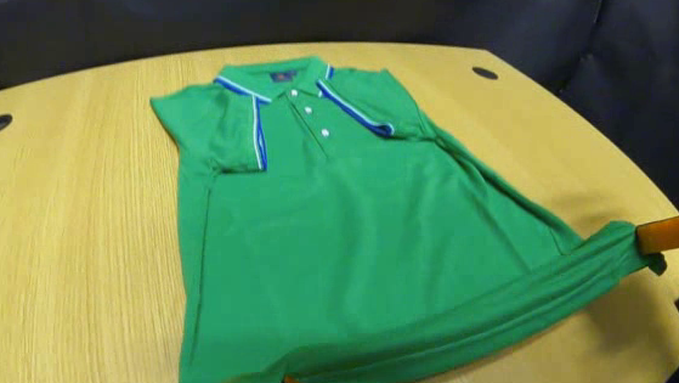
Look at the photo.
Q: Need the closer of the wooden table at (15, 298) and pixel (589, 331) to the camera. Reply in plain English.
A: In this photo, of the wooden table at (15, 298) and pixel (589, 331), the one closer to the camera is the wooden table at (15, 298).
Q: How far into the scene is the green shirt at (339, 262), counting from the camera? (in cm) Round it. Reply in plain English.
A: From the lens, the green shirt at (339, 262) is about 29 centimetres away.
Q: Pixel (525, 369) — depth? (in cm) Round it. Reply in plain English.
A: Seen from the camera, pixel (525, 369) lies at a depth of 24 centimetres.
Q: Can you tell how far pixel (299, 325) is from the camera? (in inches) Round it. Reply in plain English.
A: The range from the camera to pixel (299, 325) is 10 inches.
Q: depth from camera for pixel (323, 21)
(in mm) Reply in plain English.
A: Pixel (323, 21) sits 651 millimetres from the camera.
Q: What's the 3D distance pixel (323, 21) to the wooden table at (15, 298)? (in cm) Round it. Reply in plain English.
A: Measured in 3D, the distance from pixel (323, 21) to the wooden table at (15, 298) is 67 centimetres.
